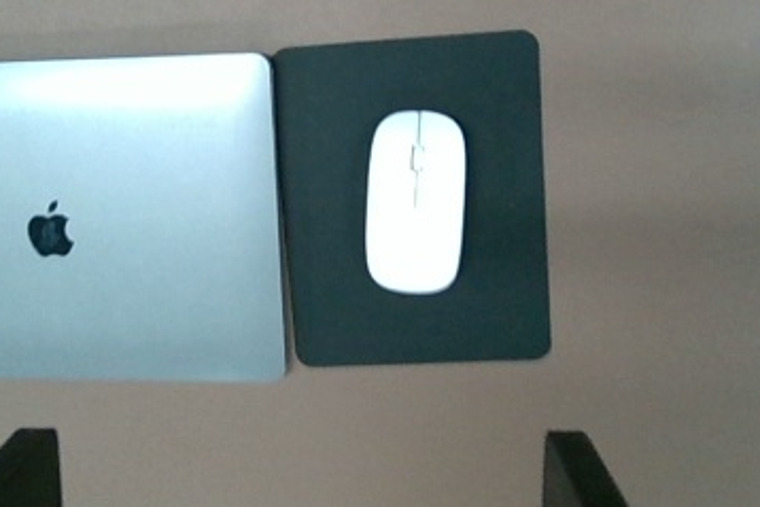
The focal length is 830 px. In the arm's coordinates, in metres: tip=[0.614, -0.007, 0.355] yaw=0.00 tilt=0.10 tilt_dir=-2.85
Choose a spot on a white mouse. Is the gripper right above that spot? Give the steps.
White mouse: pixel (415, 204)
Where the gripper would land: (389, 199)
Error right in the image: about 0.015 m
Error up in the image: about -0.003 m
Image right, in the arm's axes = (cos(yaw), sin(yaw)) = (cos(0.00), sin(0.00)) = (1.000, 0.000)
Image up, in the arm's axes = (-sin(yaw), cos(yaw)) = (0.000, 1.000)
Move = error right * image right + error up * image up = 0.015 * (1.000, 0.000) + (-0.003) * (0.000, 1.000) = (0.015, -0.003) m
Target = tip + move = (0.614, -0.007) + (0.015, -0.003) = (0.629, -0.010) m
Distance to move = sqrt(0.015^2 + (-0.003)^2) = 0.015 m
Lined up (within 0.02 m)? 0.015 < 0.02, so yes
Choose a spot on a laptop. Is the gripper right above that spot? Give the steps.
Laptop: pixel (45, 217)
Where the gripper would land: (389, 199)
Error right in the image: about -0.222 m
Error up in the image: about -0.014 m
Image right, in the arm's axes = (cos(yaw), sin(yaw)) = (cos(0.00), sin(0.00)) = (1.000, 0.000)
Image up, in the arm's axes = (-sin(yaw), cos(yaw)) = (0.000, 1.000)
Move = error right * image right + error up * image up = -0.222 * (1.000, 0.000) + (-0.014) * (0.000, 1.000) = (-0.222, -0.014) m
Target = tip + move = (0.614, -0.007) + (-0.222, -0.014) = (0.392, -0.021) m
Distance to move = sqrt((-0.222)^2 + (-0.014)^2) = 0.222 m
Lined up (within 0.02 m)? 0.222 >= 0.02, so no
